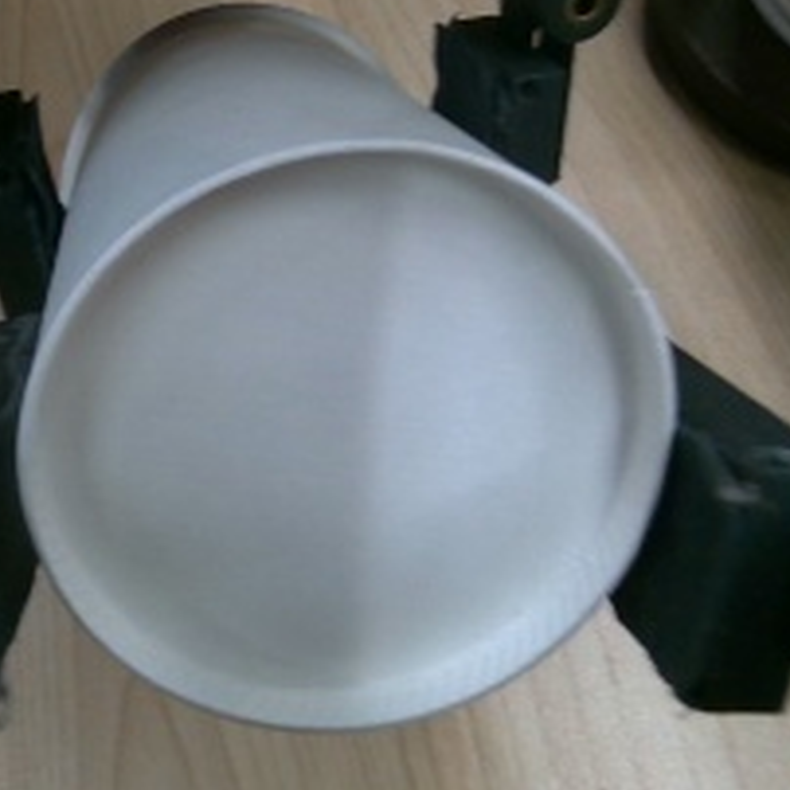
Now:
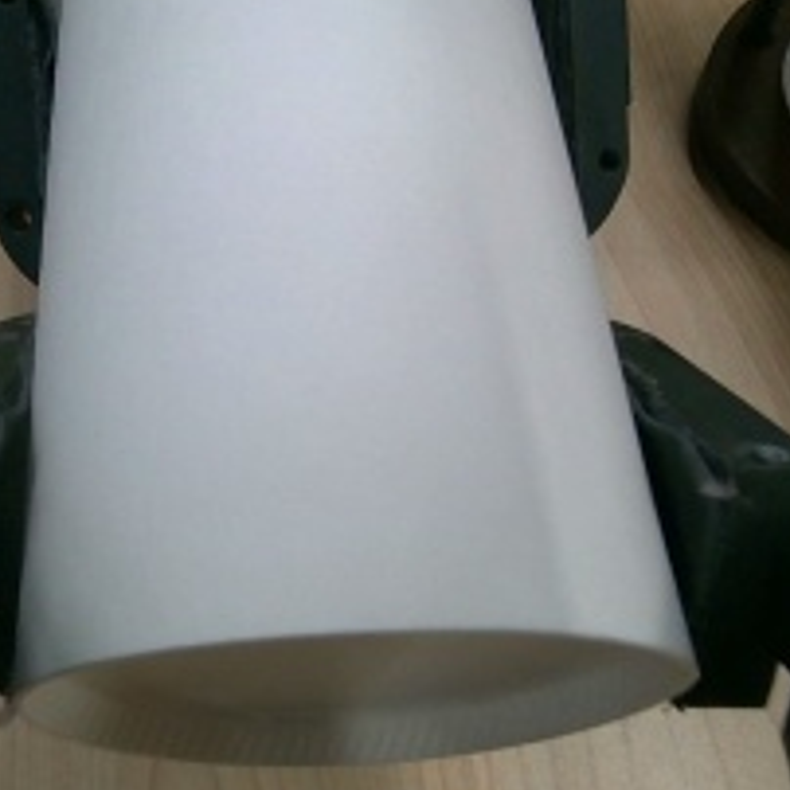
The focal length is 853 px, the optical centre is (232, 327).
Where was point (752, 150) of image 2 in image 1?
[714, 43]
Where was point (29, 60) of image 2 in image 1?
moved
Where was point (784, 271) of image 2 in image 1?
[751, 172]
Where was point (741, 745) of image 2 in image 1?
hidden
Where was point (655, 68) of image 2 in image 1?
out of view
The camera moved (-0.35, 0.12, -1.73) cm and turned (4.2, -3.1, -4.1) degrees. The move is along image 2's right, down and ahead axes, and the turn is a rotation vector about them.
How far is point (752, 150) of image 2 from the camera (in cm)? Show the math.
Same point in image 1: (714, 43)
Lens distortion: small
Corrected for the turn = (714, 43) rotated by (-4.2, 3.1, 4.1) degrees = (784, 140)
Disparity in x = 784 - 752 = 32 px
Pixels from centre = 784 - 232 = 552 px
Depth = (focal length * move right - pixels from centre * move ahead) / disparity = (853 * (-0.35) - 552 * (-1.73)) / 32 = (-298.55 - (-954.96)) / 32 = 656.41 / 32 = 20.5 cm
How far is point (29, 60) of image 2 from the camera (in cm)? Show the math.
Same point in image 1: it moved, so can't triangulate
Depth by eye ≈ 10.5 cm
